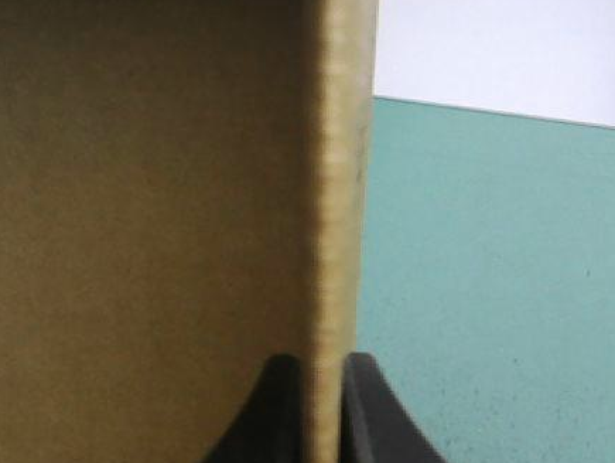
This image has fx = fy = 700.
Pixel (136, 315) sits 179 mm from the camera.
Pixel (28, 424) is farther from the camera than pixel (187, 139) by 30 mm.
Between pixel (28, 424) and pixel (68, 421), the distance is 12 mm.
